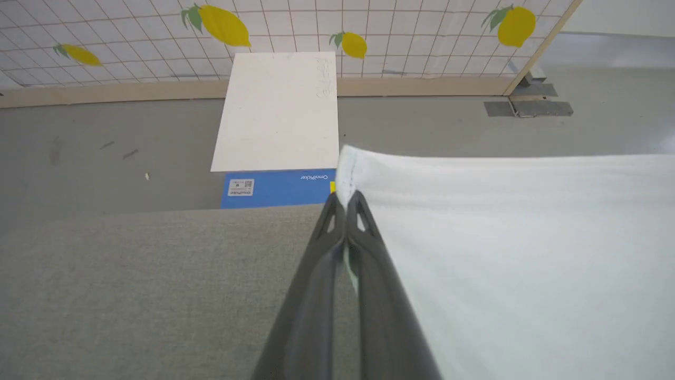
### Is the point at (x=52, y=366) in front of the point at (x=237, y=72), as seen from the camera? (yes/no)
yes

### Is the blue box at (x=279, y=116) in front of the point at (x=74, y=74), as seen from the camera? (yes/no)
yes

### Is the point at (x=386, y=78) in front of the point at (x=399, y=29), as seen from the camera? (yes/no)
no

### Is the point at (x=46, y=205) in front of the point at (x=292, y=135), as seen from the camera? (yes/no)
no

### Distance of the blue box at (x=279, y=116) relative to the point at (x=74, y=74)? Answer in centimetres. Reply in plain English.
Between the point at (x=74, y=74) and the blue box at (x=279, y=116), the distance is 55.2 centimetres.

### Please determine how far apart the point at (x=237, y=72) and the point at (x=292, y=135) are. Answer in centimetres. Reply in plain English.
The actual distance between the point at (x=237, y=72) and the point at (x=292, y=135) is close to 20.8 centimetres.

